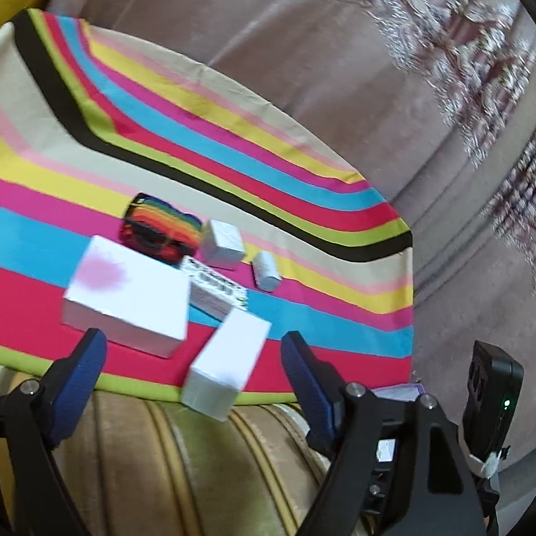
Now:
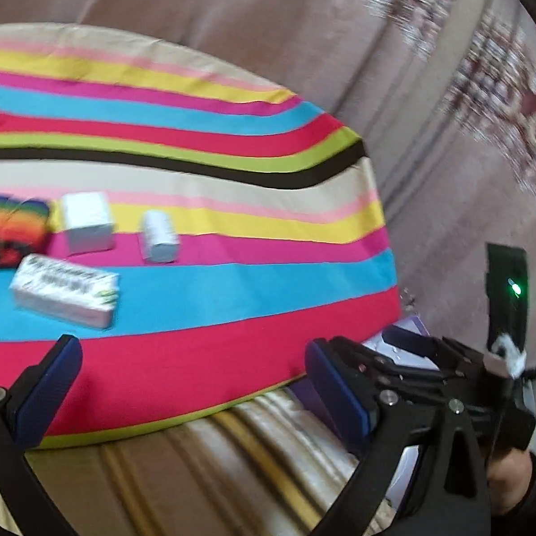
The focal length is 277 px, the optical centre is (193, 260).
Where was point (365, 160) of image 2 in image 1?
[409, 250]
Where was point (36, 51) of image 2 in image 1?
[168, 76]
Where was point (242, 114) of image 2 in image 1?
[320, 186]
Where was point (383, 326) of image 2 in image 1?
[393, 383]
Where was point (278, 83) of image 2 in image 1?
[353, 166]
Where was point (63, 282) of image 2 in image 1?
[215, 283]
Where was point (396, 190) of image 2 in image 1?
[427, 281]
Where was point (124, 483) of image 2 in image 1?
[243, 429]
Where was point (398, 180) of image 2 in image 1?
[431, 271]
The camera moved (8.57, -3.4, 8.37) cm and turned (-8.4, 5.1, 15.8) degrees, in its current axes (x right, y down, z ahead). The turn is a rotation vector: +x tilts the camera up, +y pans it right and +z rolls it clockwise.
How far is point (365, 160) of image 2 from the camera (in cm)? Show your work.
In image 1: (409, 250)
Lens distortion: too large to triangulate
Depth ≈ 42.7 cm
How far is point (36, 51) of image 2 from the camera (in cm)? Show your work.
In image 1: (168, 76)
Lens distortion: too large to triangulate
Depth ≈ 34.1 cm
